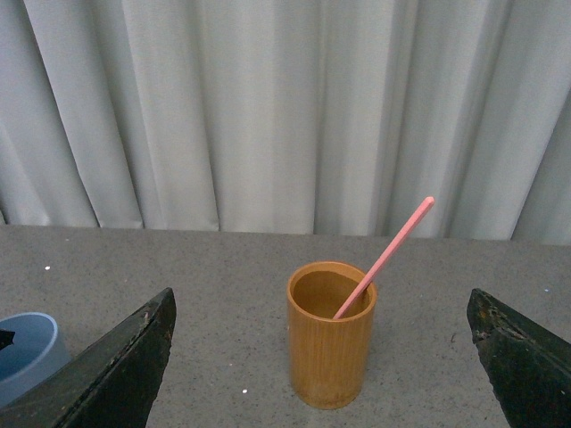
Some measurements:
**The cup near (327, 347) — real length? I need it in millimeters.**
Roughly 149 millimeters.

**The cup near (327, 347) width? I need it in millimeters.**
I'd estimate 74 millimeters.

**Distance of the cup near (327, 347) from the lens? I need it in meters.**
Somewhere near 0.309 meters.

